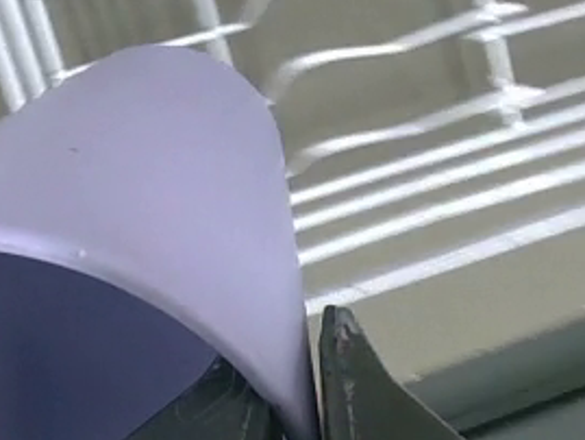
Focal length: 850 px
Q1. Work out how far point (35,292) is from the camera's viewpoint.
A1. about 6.9 in

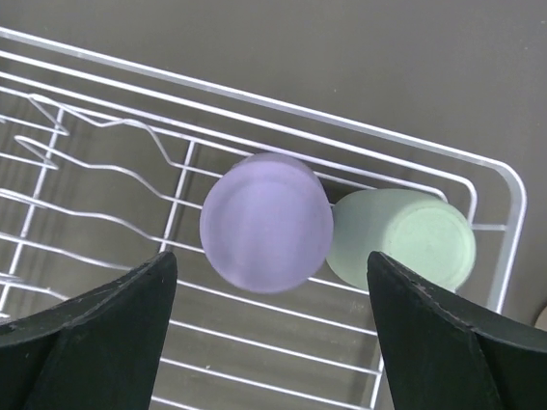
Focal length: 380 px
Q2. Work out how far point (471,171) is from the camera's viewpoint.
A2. about 12.6 in

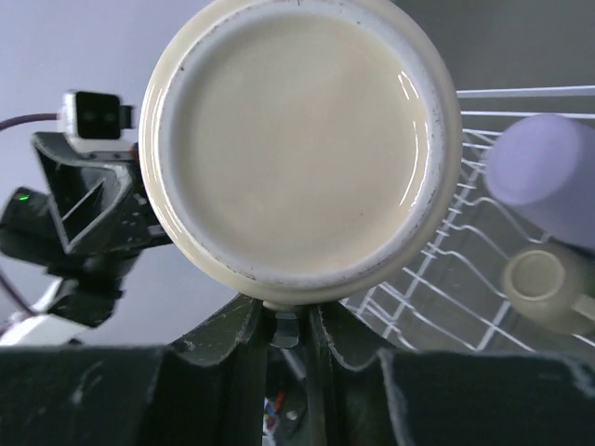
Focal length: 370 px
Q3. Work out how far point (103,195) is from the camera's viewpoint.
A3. about 9.5 in

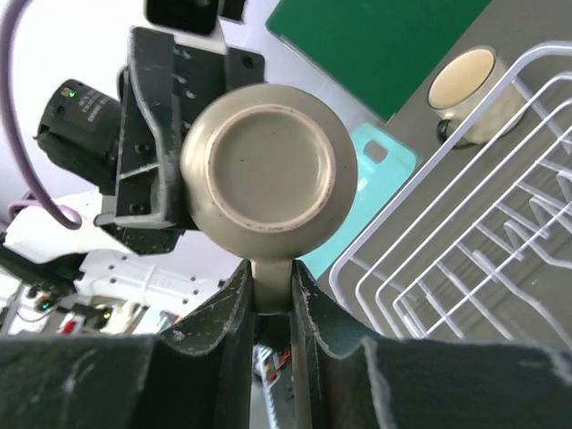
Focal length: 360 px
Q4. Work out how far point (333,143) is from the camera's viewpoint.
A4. about 4.5 in

